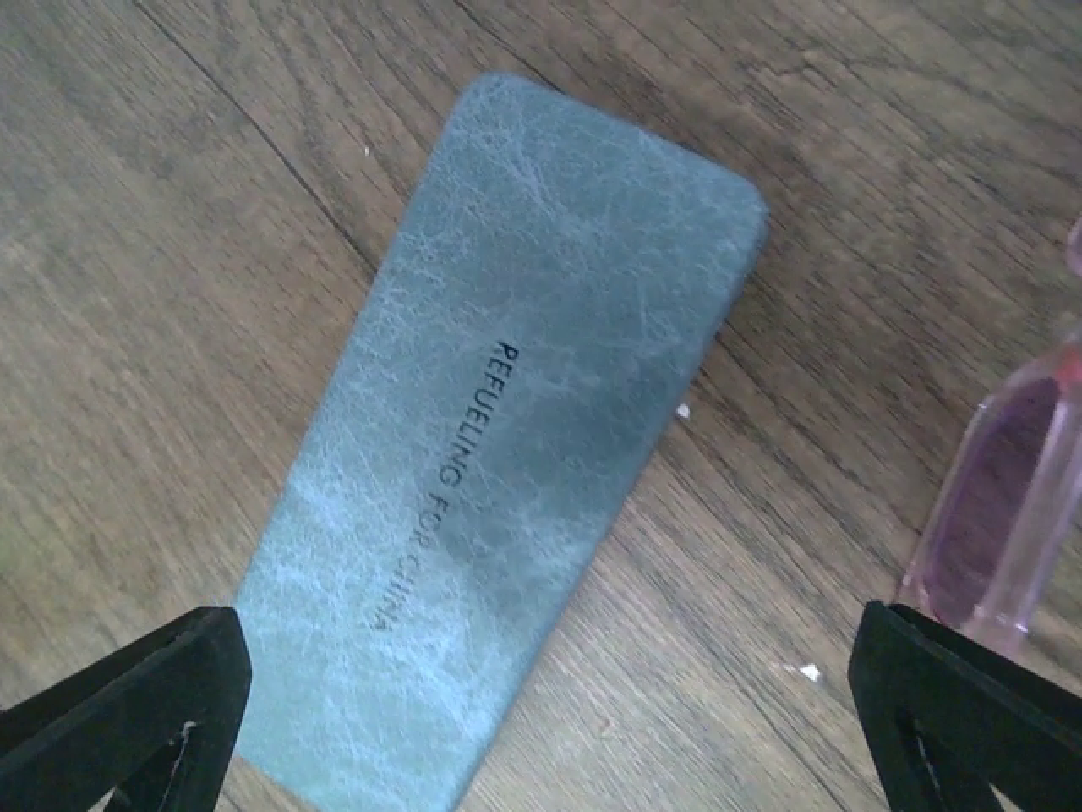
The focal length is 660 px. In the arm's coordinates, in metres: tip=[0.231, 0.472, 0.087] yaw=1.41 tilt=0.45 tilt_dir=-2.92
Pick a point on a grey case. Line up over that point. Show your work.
Grey case: at (565, 269)
Where the gripper would land: (581, 576)
Gap right in the picture ≈ -0.003 m
Gap up in the picture ≈ 0.059 m
Picture right, in the arm's axes = (cos(yaw), sin(yaw)) = (cos(1.41), sin(1.41)) = (0.160, 0.987)
Picture up, in the arm's axes = (-sin(yaw), cos(yaw)) = (-0.987, 0.160)
Move = gap right × picture right + gap up × picture up = -0.003 × (0.160, 0.987) + 0.059 × (-0.987, 0.160) = (-0.059, 0.006) m
Goal = tip + move = (0.231, 0.472) + (-0.059, 0.006) = (0.172, 0.478) m
Distance to move = √((-0.059)² + 0.006²) = 0.059 m
Lined up to begin with (within 0.02 m)? 0.059 ≥ 0.02, so no
